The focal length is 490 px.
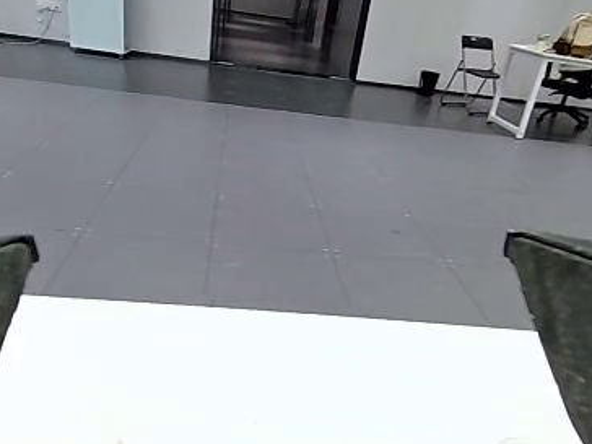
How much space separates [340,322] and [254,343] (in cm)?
7.2

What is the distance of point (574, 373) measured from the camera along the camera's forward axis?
3.10 inches

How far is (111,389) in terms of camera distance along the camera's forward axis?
286mm

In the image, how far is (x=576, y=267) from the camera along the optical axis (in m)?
0.077

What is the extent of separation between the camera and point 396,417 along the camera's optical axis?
296 millimetres

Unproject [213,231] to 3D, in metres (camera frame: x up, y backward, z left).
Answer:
(-0.037, -1.863, 0.312)

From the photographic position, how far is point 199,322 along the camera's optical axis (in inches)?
13.75

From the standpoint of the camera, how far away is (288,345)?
0.341 meters

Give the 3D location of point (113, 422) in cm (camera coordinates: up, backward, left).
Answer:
(-10.9, -26.7, 9.9)

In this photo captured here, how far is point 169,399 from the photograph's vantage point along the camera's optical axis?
28.6 cm

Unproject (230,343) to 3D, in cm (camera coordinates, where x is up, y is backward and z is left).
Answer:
(-8.4, -33.5, 4.5)

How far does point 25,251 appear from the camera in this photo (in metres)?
0.095

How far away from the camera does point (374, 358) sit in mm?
341
